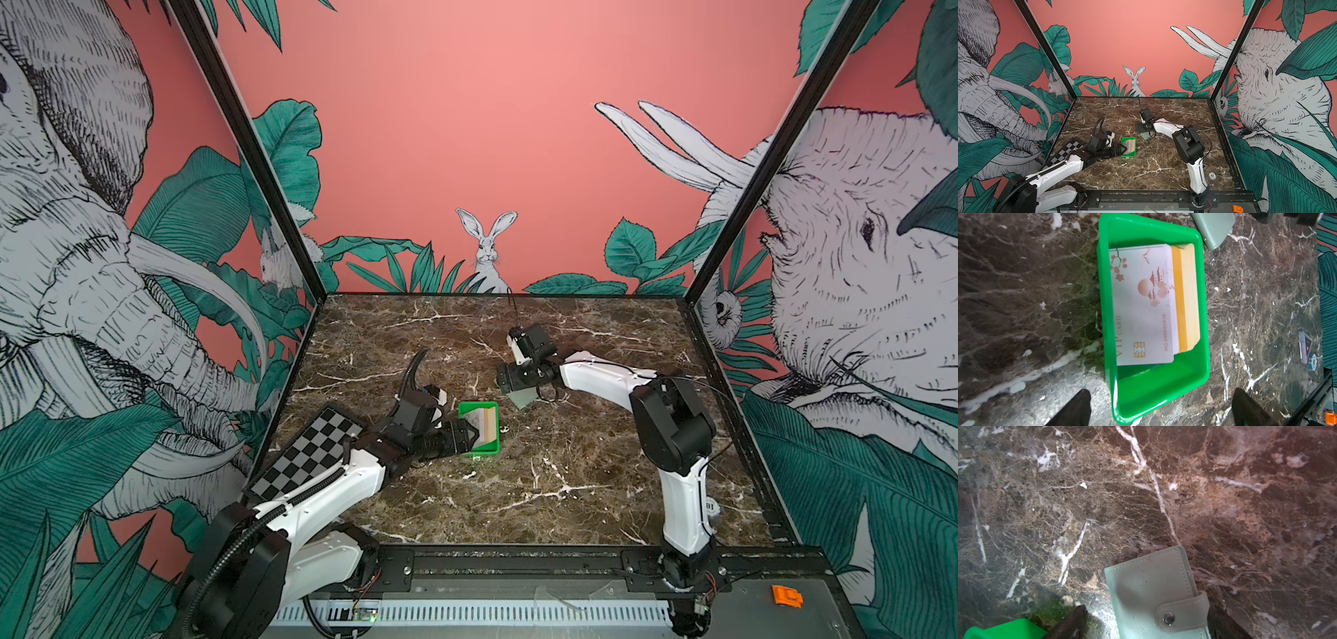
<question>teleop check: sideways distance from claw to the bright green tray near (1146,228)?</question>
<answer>Left by 0.007 m.</answer>
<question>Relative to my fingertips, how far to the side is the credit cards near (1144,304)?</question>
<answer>Left by 0.010 m.</answer>
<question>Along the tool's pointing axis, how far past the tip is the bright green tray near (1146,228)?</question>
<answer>Around 0.081 m.</answer>
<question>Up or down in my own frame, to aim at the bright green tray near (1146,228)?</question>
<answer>Up.</answer>
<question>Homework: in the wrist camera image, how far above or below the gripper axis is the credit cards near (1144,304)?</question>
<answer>Up by 0.021 m.</answer>
